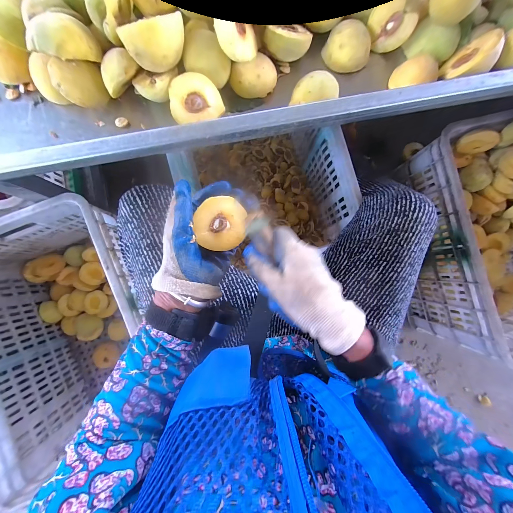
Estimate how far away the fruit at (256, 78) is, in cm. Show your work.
Edges: (230, 75), (277, 75)
True size ≈ 6.6 cm
Size in the image = 277 - 230 = 47 px
Focal length ≈ 220 px
Depth = focal length × true size / size in the image = 220 × 6.6 / 47 = 30.9 cm
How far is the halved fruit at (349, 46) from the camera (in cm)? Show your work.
Edges: (346, 19), (346, 74)
True size ≈ 7.9 cm
Size in the image = 74 - 19 = 55 px
Depth = focal length × true size / size in the image = 220 × 7.9 / 55 = 31.6 cm
